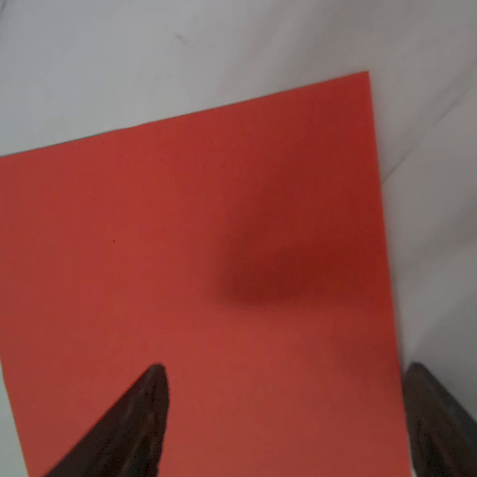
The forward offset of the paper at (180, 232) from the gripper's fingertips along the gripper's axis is 1.5 in.
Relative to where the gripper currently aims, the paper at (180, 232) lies 1.4 in left and 0.9 in up.
